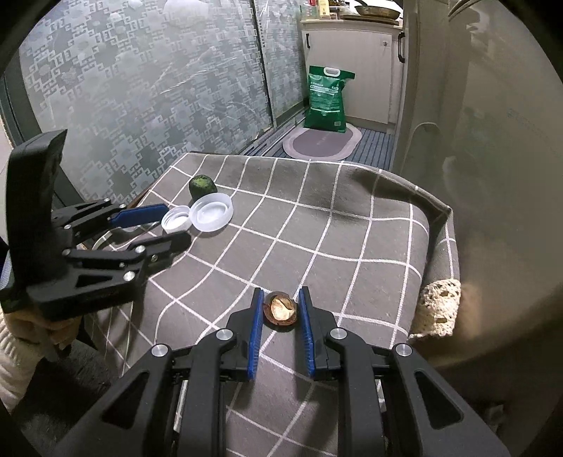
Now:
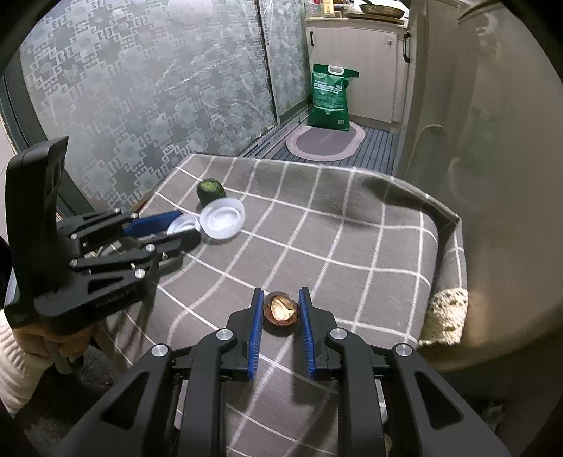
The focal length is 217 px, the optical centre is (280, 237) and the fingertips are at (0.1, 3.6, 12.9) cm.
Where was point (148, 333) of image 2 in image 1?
[143, 329]
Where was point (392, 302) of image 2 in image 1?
[380, 293]
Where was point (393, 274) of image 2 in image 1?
[382, 265]
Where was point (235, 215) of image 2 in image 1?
[224, 209]
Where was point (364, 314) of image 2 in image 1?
[350, 305]
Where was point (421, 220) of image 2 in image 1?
[411, 211]
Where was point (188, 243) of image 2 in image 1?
[178, 245]
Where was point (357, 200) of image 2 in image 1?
[346, 194]
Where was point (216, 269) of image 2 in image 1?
[206, 263]
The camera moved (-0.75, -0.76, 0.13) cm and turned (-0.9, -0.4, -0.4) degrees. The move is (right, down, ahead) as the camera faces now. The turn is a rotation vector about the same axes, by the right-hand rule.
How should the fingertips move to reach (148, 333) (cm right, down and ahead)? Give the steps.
Same point in image 1: (143, 329)
Lens distortion: too large to triangulate
Estimated depth ≈ 12.1 cm
Right of the camera ≈ -9.3 cm
Down from the camera ≈ 6.8 cm
Offset = (right, down, depth) − fingertips = (-9.3, 6.8, 12.1) − (0.1, 3.6, 12.9) = (-9.4, 3.2, -0.8) cm
Between the fingers? no
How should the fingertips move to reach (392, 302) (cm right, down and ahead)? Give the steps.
Same point in image 1: (380, 293)
Lens distortion: too large to triangulate
Estimated depth ≈ 11.2 cm
Right of the camera ≈ 6.6 cm
Down from the camera ≈ 3.9 cm
Offset = (right, down, depth) − fingertips = (6.6, 3.9, 11.2) − (0.1, 3.6, 12.9) = (6.5, 0.3, -1.7) cm
Between the fingers? no
